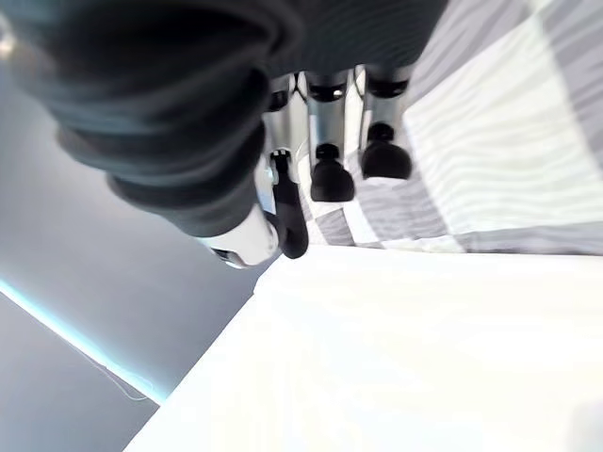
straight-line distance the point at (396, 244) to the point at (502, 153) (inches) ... 13.6
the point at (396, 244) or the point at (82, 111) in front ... point at (82, 111)
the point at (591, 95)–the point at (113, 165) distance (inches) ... 14.3
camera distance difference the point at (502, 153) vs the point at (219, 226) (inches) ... 9.0
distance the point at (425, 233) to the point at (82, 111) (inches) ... 22.8
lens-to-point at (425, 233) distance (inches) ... 21.9
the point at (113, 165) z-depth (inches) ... 3.0
